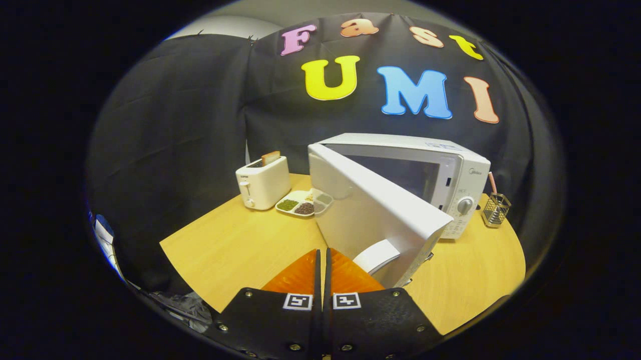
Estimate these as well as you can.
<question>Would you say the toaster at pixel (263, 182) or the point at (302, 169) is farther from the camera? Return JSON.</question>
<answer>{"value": "point at (302, 169)"}</answer>
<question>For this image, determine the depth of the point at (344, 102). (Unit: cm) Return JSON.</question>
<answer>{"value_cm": 69.1}</answer>
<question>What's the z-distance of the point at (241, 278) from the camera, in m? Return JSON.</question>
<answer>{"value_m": 0.262}</answer>
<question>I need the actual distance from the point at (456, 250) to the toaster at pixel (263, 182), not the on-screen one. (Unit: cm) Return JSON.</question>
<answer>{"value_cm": 60.3}</answer>
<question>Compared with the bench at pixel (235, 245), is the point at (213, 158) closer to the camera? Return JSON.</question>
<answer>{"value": false}</answer>
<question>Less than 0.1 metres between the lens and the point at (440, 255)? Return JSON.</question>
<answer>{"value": false}</answer>
